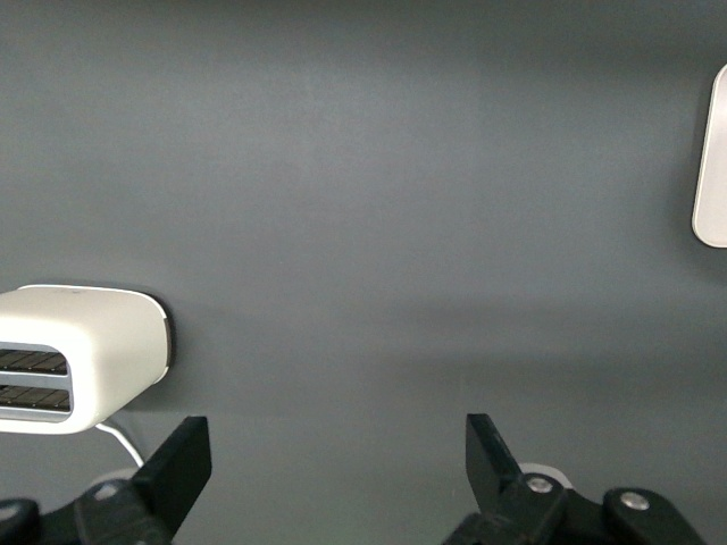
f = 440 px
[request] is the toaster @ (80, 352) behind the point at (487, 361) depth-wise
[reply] No
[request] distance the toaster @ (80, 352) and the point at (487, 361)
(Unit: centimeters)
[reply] 47.1 centimeters
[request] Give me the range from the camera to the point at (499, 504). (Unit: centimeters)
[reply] 10.3 centimeters
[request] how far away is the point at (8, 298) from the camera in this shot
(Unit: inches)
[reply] 20.3 inches
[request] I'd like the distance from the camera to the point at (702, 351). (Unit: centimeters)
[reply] 55.8 centimeters
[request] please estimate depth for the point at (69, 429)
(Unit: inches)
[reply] 18.2 inches
